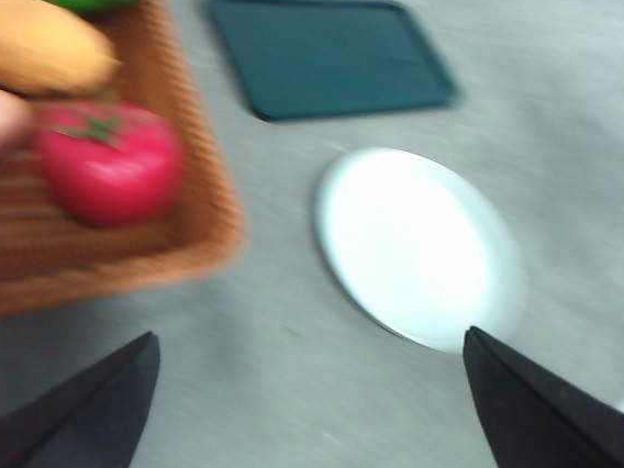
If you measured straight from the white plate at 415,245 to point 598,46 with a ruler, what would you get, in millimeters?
It comes to 569 mm.
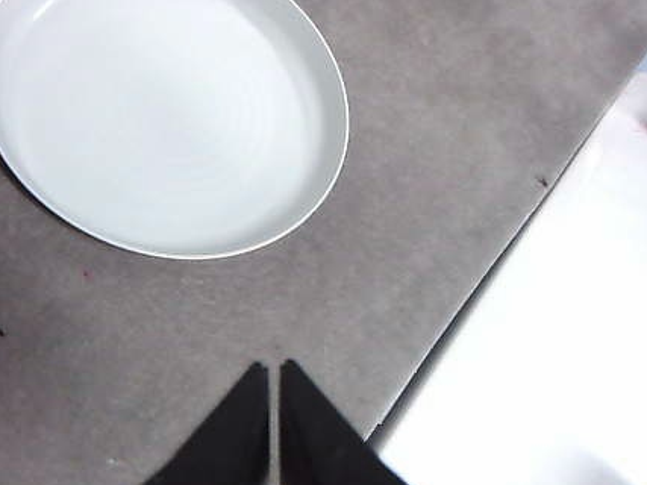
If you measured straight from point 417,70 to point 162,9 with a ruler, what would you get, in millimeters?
It comes to 161 mm.
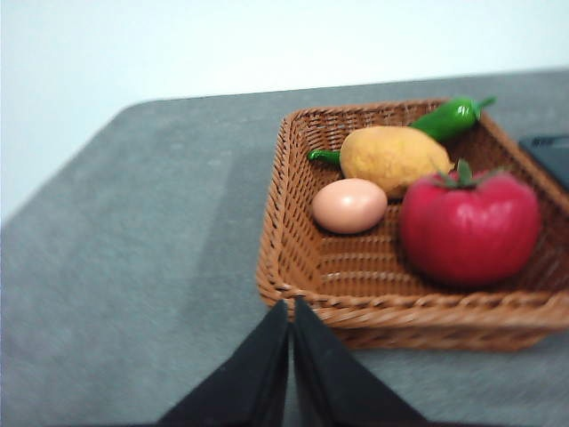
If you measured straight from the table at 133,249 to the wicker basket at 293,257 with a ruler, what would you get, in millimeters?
It comes to 159 mm.
